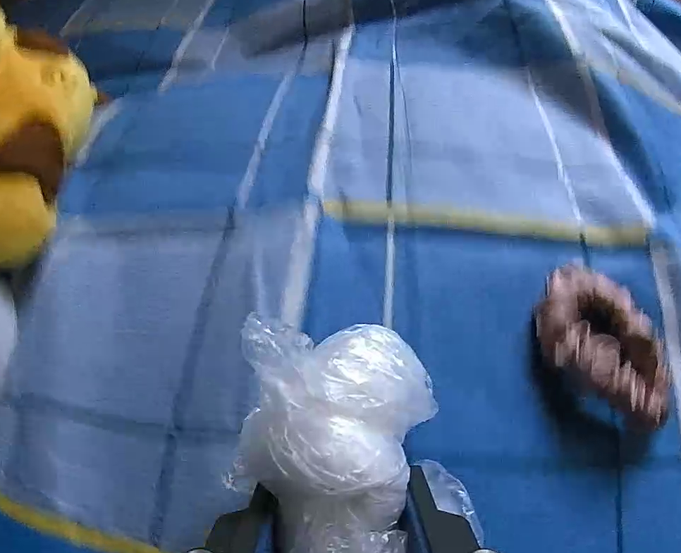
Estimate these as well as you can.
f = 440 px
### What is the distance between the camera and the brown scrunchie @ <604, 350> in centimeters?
14cm

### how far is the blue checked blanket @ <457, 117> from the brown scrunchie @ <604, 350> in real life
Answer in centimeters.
16cm

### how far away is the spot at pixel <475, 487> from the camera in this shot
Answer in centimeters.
13cm

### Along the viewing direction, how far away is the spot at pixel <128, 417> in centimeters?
15cm

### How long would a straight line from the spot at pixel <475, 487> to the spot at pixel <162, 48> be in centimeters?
46cm

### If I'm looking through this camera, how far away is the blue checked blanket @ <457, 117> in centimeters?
24cm

